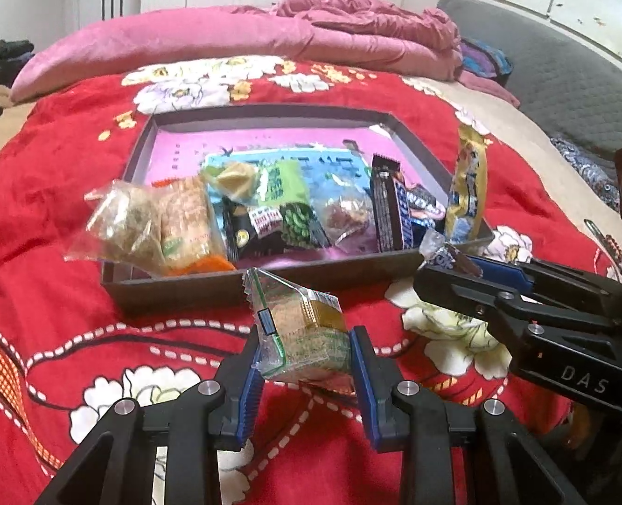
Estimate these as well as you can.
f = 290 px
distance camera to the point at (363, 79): 19.4 inches
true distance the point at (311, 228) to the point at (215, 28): 23.9 inches
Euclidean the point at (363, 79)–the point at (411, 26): 20.3 inches
